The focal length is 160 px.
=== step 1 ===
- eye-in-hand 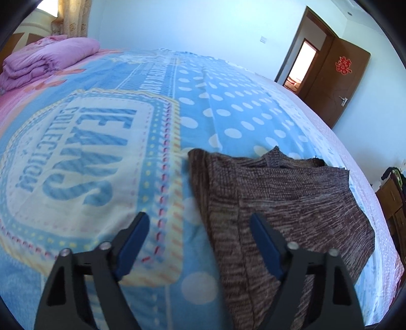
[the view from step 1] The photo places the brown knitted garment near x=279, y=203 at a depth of 0.171 meters.
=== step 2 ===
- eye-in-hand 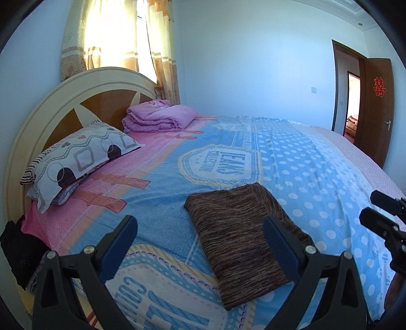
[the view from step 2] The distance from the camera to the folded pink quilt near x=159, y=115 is 1.007 meters.
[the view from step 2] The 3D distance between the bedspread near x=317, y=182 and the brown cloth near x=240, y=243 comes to 0.406 meters.
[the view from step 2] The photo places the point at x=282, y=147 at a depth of 0.716 meters.
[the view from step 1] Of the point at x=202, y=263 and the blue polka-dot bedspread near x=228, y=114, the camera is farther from the blue polka-dot bedspread near x=228, y=114.
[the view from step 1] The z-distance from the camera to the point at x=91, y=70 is 0.326 meters.
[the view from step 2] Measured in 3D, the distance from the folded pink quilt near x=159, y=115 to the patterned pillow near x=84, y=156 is 0.655 meters.
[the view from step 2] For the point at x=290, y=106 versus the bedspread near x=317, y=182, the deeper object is the point at x=290, y=106.
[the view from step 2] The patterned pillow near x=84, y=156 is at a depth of 0.468 meters.
